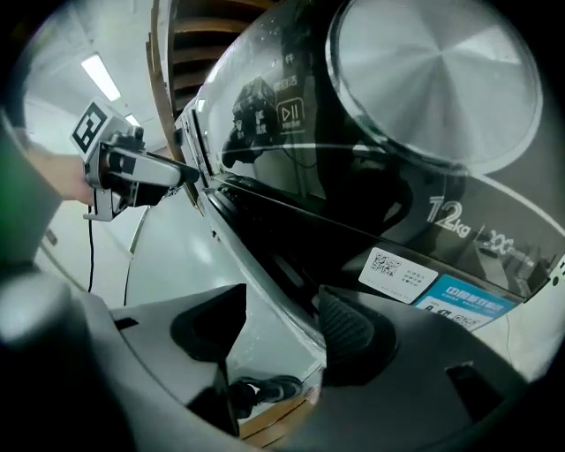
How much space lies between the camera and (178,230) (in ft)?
4.865

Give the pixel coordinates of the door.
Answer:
[371,204]

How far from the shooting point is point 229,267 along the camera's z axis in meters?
0.946

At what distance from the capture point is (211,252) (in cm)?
109.9

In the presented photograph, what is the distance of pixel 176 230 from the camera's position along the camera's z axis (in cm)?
149.9

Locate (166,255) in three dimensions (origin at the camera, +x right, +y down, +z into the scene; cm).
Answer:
(-127.7, 36.2, 114.9)

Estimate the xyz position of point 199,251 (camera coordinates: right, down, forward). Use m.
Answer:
(-0.809, 0.275, 1.132)

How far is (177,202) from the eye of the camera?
233.0 centimetres

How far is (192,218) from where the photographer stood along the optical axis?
5.425 feet

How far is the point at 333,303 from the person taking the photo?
0.072 m

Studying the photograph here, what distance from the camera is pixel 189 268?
38.67 inches
